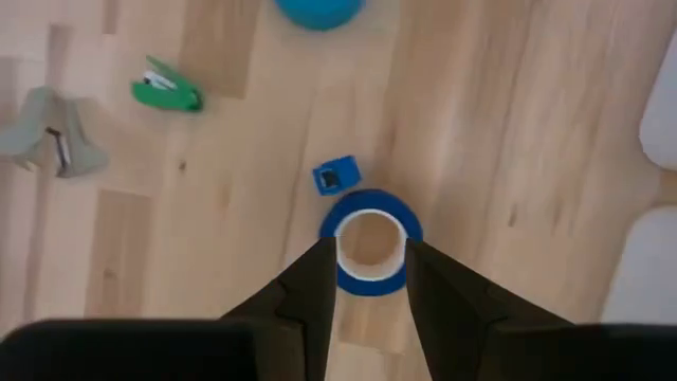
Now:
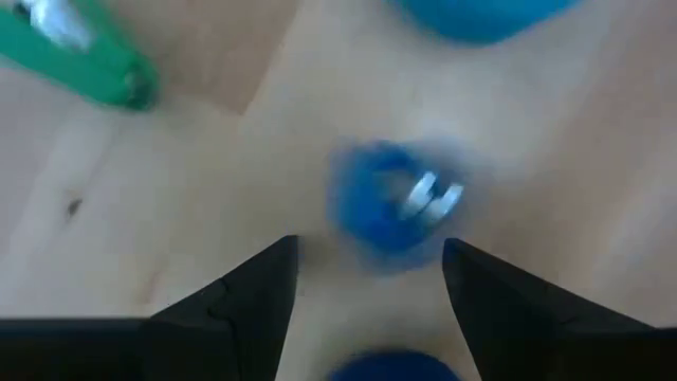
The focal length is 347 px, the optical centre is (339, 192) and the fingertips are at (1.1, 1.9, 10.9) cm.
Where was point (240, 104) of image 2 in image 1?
[240, 89]
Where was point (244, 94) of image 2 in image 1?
[241, 86]
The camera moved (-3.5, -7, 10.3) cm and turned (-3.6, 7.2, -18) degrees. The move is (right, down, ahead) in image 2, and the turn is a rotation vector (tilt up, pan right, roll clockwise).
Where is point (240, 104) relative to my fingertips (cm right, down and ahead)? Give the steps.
Match in image 1: (240, 89)
Lens distortion: small
Without the rotation = (240, 89) rotated by (3.6, -7.2, 18) degrees = (232, 26)
Parallax in y = 26 − 104 = -78 px
Pixels from centre = 26 − 192 = -166 px
Depth = (focal length × move down − pixels from centre × move ahead) ÷ parallax = (347 × (-7) − (-166) × 10.3) ÷ (-78) = (-2429 − (-1709.8)) ÷ (-78) = -719.2 ÷ (-78) = 9.2 cm
Right of the camera = (x − centre x) × depth ÷ focal length = (240 − 339) × 9.2 ÷ 347 = -2.6 cm
Down from the camera = (y − centre y) × depth ÷ focal length = (104 − 192) × 9.2 ÷ 347 = -2.3 cm
From the fingertips = (right, down, depth) − fingertips = (-2.6, -2.3, 9.2) − (1.1, 1.9, 10.9) = (-3.7, -4.2, -1.7) cm
Between the fingers? no
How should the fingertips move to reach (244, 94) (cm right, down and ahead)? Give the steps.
Match in image 1: (241, 86)
Lens distortion: small
Without the rotation = (241, 86) rotated by (3.6, -7.2, 18) degrees = (234, 23)
Parallax in y = 23 − 94 = -71 px
Pixels from centre = 23 − 192 = -169 px
Depth = (focal length × move down − pixels from centre × move ahead) ÷ parallax = (347 × (-7) − (-169) × 10.3) ÷ (-71) = (-2429 − (-1740.7)) ÷ (-71) = -688.3 ÷ (-71) = 9.7 cm
Right of the camera = (x − centre x) × depth ÷ focal length = (244 − 339) × 9.7 ÷ 347 = -2.7 cm
Down from the camera = (y − centre y) × depth ÷ focal length = (94 − 192) × 9.7 ÷ 347 = -2.7 cm
From the fingertips = (right, down, depth) − fingertips = (-2.7, -2.7, 9.7) − (1.1, 1.9, 10.9) = (-3.8, -4.6, -1.2) cm
Between the fingers? no
